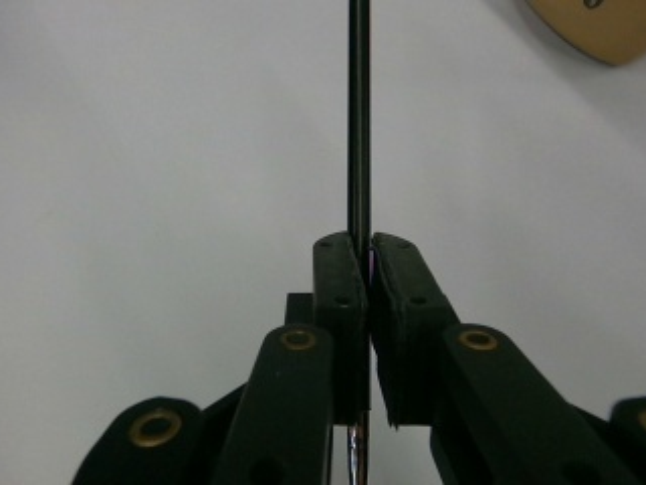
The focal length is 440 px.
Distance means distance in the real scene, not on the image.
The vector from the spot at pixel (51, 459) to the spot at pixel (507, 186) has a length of 21 cm.
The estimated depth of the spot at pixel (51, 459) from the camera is 16 cm.
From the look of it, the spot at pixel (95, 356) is 17 cm from the camera.
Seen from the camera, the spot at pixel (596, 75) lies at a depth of 19 cm.
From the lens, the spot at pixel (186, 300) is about 18 cm away.
